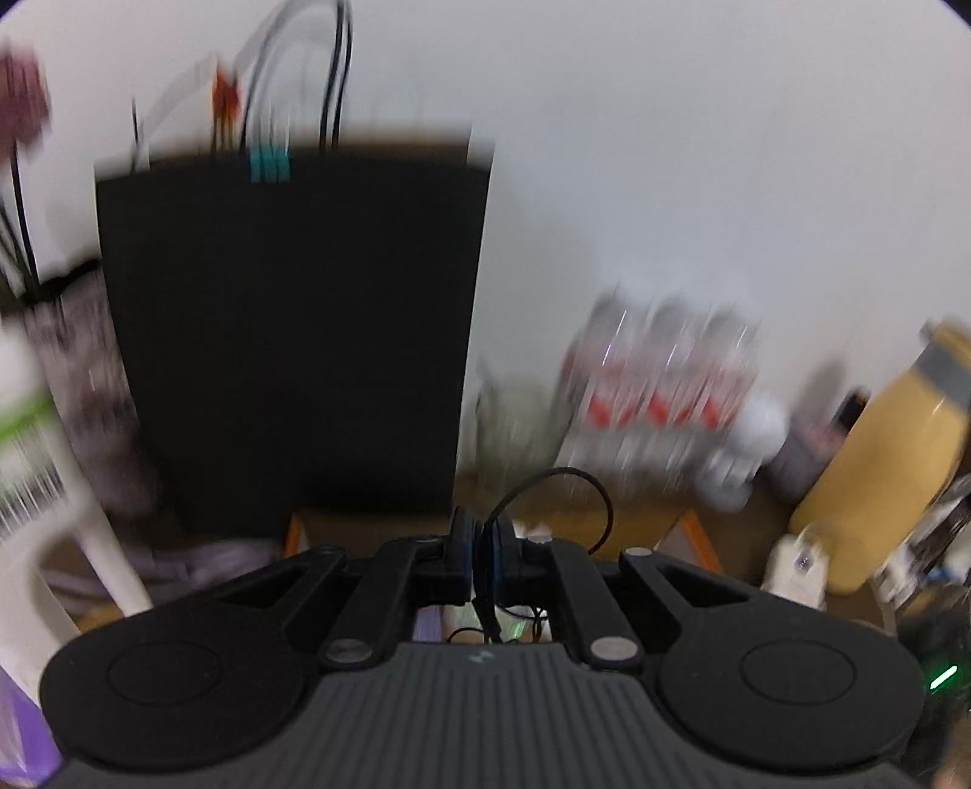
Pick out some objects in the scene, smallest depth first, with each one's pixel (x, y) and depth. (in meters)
black shopping bag: [301, 340]; 0.259 m
white power adapter: [797, 568]; 0.357 m
clear plastic water bottle: [603, 379]; 0.377 m
clear plastic water bottle: [676, 382]; 0.388 m
clear plastic water bottle: [728, 346]; 0.390 m

